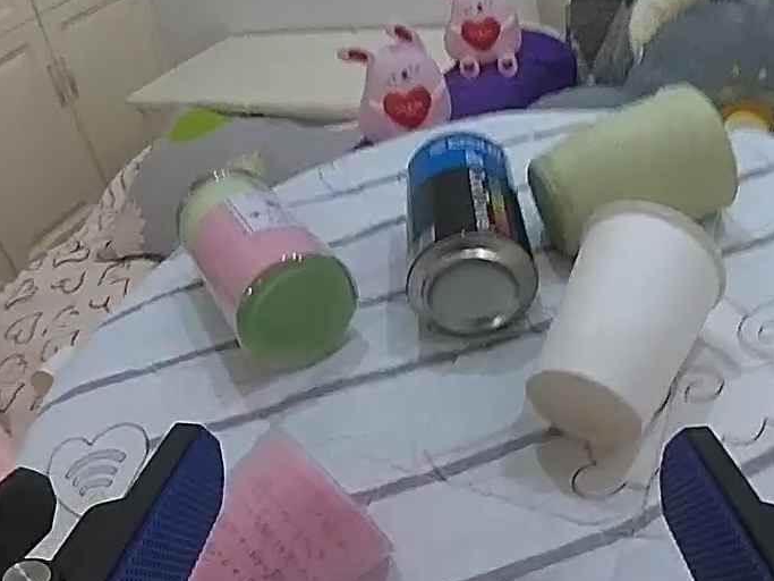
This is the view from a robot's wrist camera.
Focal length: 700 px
**Question:** Looking from the pink cup located at (290, 536) in the image, is the white paper cup located at (649, 274) up or down?
**Answer:** Up

**Question:** Moving the pink cup located at (290, 536) horizontally to reach the white paper cup located at (649, 274): right or left?
**Answer:** Right

